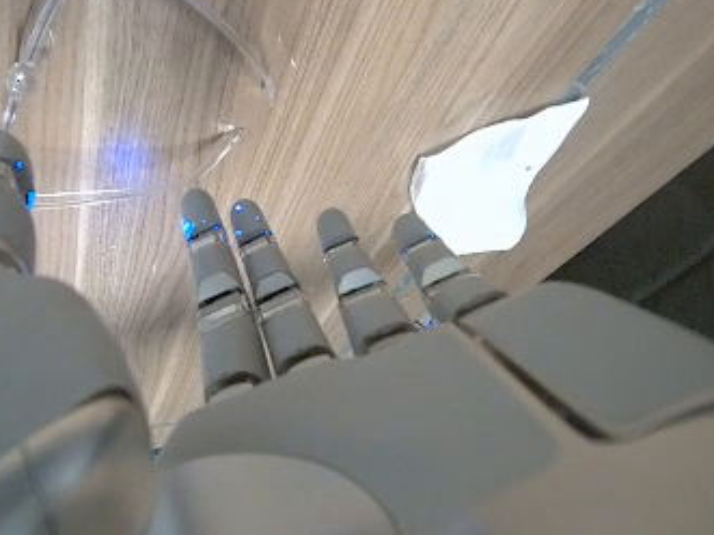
### How far into the scene is the tissue at pixel (492, 177), counting from the camera in inches?
17.1 inches

### Depth estimate for the spot at pixel (132, 156), please. [inches]
10.9 inches

### For this image, determine the depth of the spot at pixel (577, 199). [inches]
22.7 inches

### quick q: the spot at pixel (477, 257) under 50 inches from the cam?
yes

### For this image, determine the depth of the spot at pixel (39, 188). [inches]
10.4 inches

### how far away is the spot at pixel (652, 59) from the camera in this shot
[inches]
16.7 inches

### Range to the spot at pixel (320, 126) in inches?
12.9 inches

